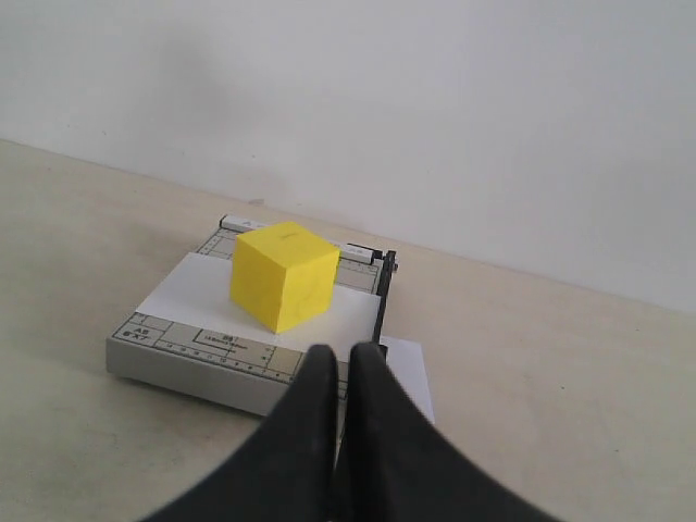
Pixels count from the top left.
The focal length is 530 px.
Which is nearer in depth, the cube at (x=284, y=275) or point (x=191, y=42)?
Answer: The cube at (x=284, y=275) is closer to the camera.
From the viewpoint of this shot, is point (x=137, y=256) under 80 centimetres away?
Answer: yes
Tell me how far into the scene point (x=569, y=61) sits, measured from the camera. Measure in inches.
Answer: Close to 22.2 inches.
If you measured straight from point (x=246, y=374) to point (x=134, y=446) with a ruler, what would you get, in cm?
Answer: I'd say 8.2 centimetres.
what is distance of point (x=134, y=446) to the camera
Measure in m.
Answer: Looks like 0.352 metres.
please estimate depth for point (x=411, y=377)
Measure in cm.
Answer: Depth: 45.7 centimetres.
